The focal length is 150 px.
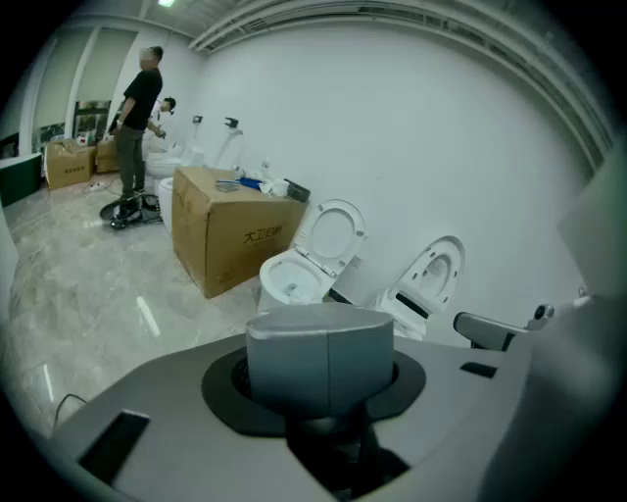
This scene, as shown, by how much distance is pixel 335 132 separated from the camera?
941 millimetres

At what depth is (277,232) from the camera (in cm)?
107.4

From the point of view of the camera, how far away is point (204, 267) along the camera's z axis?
671 millimetres

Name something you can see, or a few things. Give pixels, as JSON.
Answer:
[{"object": "grey block", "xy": [318, 356]}]

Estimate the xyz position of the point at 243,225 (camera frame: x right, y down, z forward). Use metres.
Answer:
(-0.362, -0.147, 0.734)

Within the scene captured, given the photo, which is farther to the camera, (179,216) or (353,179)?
(353,179)

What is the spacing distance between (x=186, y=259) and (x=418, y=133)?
174.5 centimetres

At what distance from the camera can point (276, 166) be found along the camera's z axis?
1.209 meters

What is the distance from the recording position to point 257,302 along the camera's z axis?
0.985 m

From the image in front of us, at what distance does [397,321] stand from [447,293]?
37.8cm

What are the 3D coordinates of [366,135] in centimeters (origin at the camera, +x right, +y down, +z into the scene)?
(39.1, -83.7, 86.2)

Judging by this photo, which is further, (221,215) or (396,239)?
(396,239)

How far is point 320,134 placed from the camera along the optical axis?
989 mm

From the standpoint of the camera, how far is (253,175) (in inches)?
37.69

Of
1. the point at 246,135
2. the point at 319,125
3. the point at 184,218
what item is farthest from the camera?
the point at 246,135

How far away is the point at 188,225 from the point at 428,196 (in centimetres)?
144.4

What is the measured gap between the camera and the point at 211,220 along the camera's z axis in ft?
1.798

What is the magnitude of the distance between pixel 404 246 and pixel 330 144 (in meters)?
0.938
